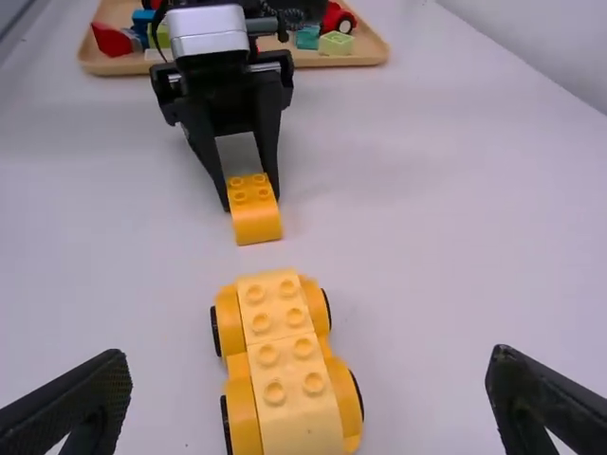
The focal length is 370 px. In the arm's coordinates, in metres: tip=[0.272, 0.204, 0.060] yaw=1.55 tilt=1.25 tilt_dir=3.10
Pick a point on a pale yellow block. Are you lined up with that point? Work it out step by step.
Pale yellow block: at (296, 402)
Going straight down, the gripper lands at: (295, 446)
Gap right in the image: about 0.000 m
Gap up in the image: about 0.015 m
Image right, in the arm's axes = (cos(yaw), sin(yaw)) = (cos(1.55), sin(1.55)) = (0.021, 1.000)
Image up, in the arm's axes = (-sin(yaw), cos(yaw)) = (-1.000, 0.021)
Move = gap right * image right + gap up * image up = 0.000 * (0.021, 1.000) + 0.015 * (-1.000, 0.021) = (-0.015, 0.000) m
Target = tip + move = (0.272, 0.204) + (-0.015, 0.000) = (0.257, 0.204) m
Length of the move = sqrt((-0.015)^2 + 0.000^2) = 0.015 m
Lined up (within 0.02 m)? 0.015 < 0.02, so yes
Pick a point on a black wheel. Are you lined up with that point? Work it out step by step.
Black wheel: at (213, 312)
Going straight down, the gripper lands at: (295, 446)
Gap right in the image: about -0.043 m
Gap up in the image: about 0.065 m
Image right, in the arm's axes = (cos(yaw), sin(yaw)) = (cos(1.55), sin(1.55)) = (0.021, 1.000)
Image up, in the arm's axes = (-sin(yaw), cos(yaw)) = (-1.000, 0.021)
Move = gap right * image right + gap up * image up = -0.043 * (0.021, 1.000) + 0.065 * (-1.000, 0.021) = (-0.066, -0.042) m
Target = tip + move = (0.272, 0.204) + (-0.066, -0.042) = (0.206, 0.162) m
Length of the move = sqrt((-0.066)^2 + (-0.042)^2) = 0.078 m
Lined up (within 0.02 m)? 0.078 >= 0.02, so no
